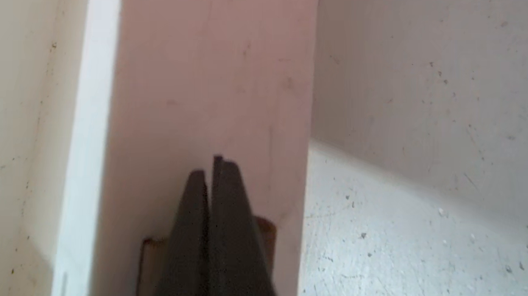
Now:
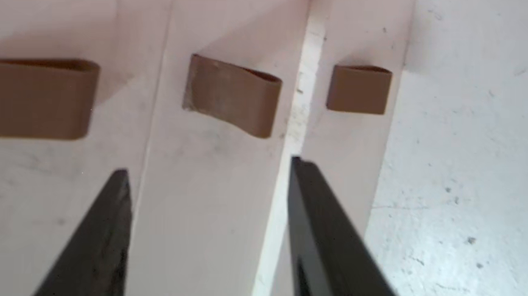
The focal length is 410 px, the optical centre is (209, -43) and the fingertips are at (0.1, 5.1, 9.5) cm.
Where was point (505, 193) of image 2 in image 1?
[383, 194]
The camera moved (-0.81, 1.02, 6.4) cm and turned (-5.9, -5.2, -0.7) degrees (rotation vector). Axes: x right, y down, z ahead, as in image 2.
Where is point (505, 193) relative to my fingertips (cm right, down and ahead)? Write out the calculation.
Match in image 1: (383, 194)
Lens distortion: small
Corrected for the turn = (383, 194) rotated by (5.9, 5.2, 0.7) degrees = (415, 151)
Disparity in x = 415 − 505 = -90 px
Pixels from centre = 415 − 209 = 206 px
Depth = (focal length × move right − pixels from centre × move ahead) / disparity = (410 × (-0.81) − 206 × 6.4) / (-90) = (-332.1 − 1318.4) / (-90) = -1650.5 / (-90) = 18.3 cm
Right of the camera ≈ 13.3 cm
Down from the camera ≈ 9.9 cm
From the fingertips = (right, down, depth) − fingertips = (13.3, 9.9, 18.3) − (0.1, 5.1, 9.5) = (13.2, 4.8, 8.8) cm
Between the fingers? no
